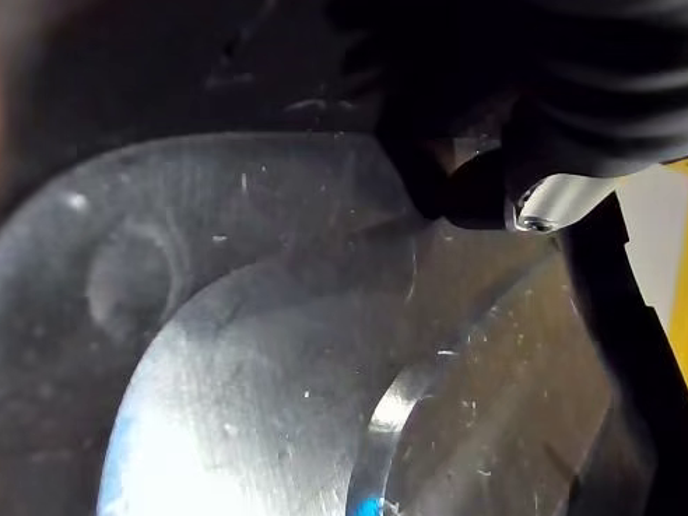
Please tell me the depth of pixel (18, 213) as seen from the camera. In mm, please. 64
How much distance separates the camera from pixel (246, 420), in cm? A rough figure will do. 8
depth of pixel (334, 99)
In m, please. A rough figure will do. 0.08
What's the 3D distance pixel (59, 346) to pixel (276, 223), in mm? 40
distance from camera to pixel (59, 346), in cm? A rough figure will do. 7
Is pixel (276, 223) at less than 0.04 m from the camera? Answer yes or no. no
